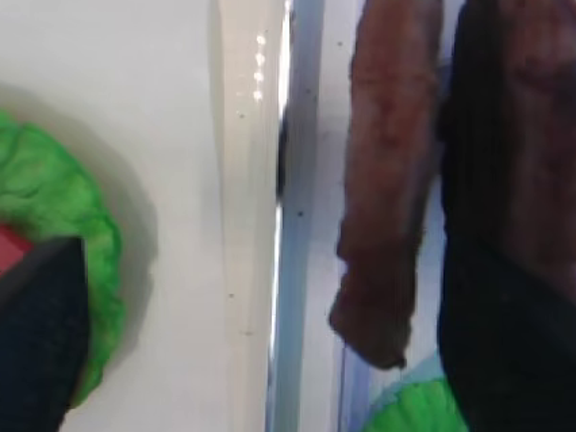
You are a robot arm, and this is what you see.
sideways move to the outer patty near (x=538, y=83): right 1.8 inches
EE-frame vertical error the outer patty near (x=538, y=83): up 1.5 inches
